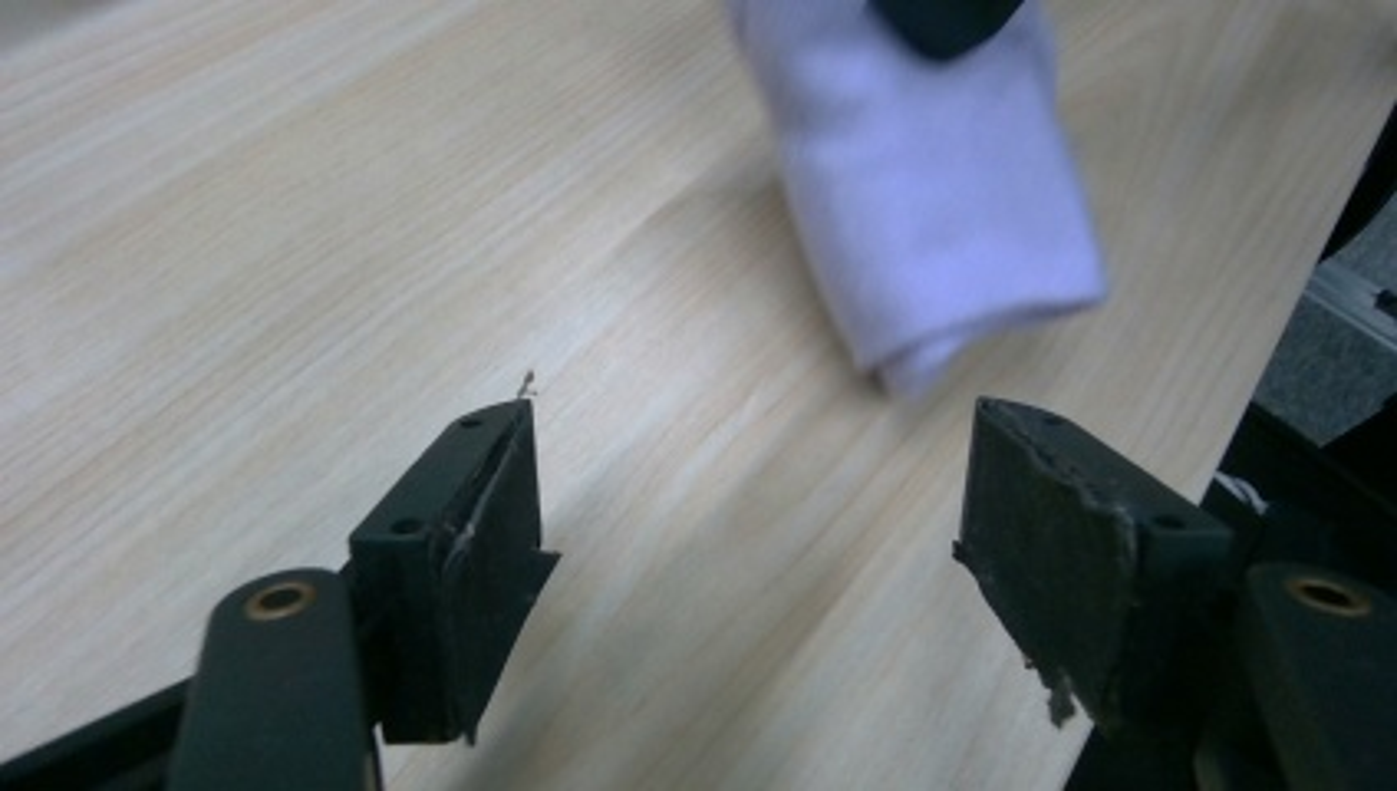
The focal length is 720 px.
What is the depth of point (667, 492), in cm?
12.5
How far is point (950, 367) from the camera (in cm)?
14.5
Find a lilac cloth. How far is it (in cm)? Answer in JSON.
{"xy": [934, 189], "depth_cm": 12.3}
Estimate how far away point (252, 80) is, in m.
0.15
